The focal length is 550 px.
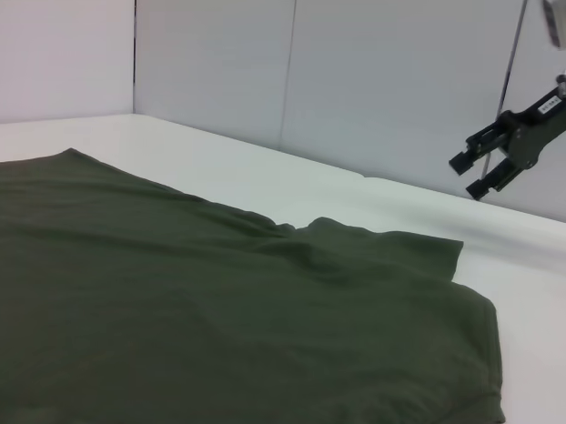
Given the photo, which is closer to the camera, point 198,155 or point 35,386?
point 35,386

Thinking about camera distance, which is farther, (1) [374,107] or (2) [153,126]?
(2) [153,126]

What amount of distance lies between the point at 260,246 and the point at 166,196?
19.1 cm

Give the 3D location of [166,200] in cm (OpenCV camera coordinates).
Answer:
(-15.0, -1.5, 71.0)

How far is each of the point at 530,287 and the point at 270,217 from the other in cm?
30.3

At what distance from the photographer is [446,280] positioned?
0.551 meters

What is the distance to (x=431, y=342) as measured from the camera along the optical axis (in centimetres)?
44.7

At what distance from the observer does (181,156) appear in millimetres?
932

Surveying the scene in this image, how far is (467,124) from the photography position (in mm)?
868

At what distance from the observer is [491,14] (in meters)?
0.814

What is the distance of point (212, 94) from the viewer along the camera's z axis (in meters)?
1.102

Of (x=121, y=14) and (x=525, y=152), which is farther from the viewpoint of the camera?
(x=121, y=14)

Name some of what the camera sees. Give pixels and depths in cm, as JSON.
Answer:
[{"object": "shirt", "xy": [217, 311], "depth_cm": 45.6}]

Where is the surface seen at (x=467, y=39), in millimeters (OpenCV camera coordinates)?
(274, -257, 839)

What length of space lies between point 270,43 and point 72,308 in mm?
705

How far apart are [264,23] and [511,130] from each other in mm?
547

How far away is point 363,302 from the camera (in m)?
0.498

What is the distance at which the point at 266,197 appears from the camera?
2.525 ft
